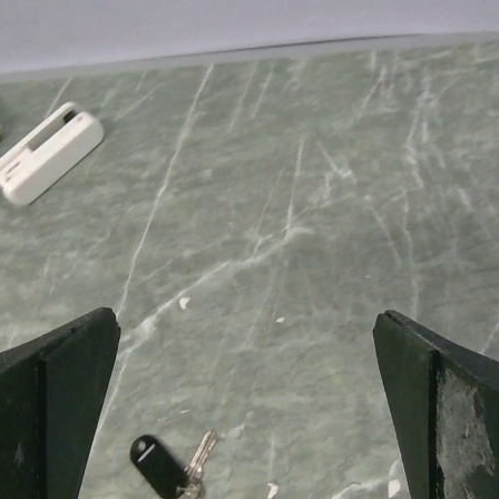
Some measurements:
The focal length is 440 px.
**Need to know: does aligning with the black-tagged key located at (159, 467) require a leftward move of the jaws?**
yes

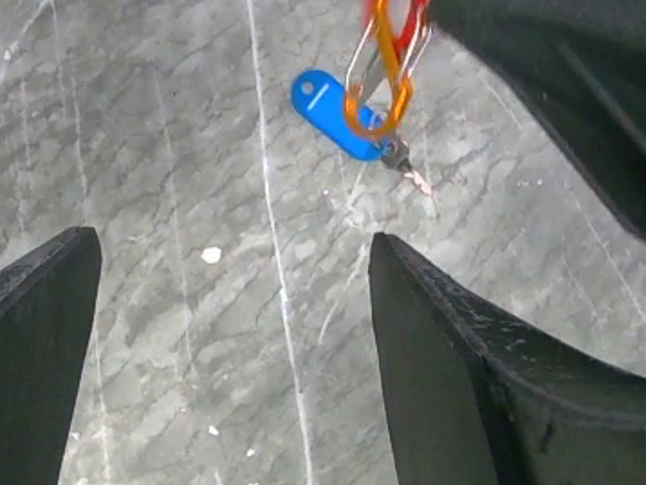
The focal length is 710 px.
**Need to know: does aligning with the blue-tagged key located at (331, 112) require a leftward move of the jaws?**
no

